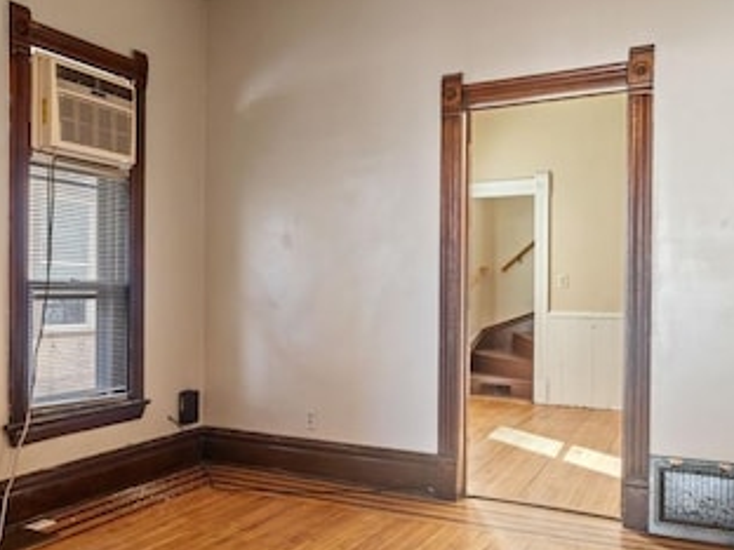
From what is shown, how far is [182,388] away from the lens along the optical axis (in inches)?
184

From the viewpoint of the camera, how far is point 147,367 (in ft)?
14.3

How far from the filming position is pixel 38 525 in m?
3.46

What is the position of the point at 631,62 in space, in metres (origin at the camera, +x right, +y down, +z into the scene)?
(1.25, -1.01, 3.79)

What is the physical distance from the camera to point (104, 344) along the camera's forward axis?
13.6ft

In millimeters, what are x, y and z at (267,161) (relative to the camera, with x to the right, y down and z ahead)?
(-628, -699, 4691)

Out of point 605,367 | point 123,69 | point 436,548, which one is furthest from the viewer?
point 605,367

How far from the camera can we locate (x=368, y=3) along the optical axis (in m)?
4.44

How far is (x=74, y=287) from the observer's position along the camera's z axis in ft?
12.8

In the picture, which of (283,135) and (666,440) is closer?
(666,440)

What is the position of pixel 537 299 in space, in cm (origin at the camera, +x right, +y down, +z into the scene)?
(170, 26, 787)

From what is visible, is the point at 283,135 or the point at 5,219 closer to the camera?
the point at 5,219

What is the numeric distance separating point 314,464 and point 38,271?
1.93 metres

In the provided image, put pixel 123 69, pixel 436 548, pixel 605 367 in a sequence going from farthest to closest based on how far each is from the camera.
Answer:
pixel 605 367, pixel 123 69, pixel 436 548

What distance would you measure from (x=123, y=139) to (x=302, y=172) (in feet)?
3.54

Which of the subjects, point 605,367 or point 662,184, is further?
point 605,367

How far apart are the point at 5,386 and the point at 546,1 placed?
327cm

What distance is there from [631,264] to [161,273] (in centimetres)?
260

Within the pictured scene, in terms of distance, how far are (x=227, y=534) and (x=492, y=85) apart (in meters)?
2.64

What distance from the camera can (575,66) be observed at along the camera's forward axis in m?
3.92

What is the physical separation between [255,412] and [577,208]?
14.5 feet

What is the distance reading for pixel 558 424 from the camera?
646cm

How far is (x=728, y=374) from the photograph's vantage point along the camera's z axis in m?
3.56
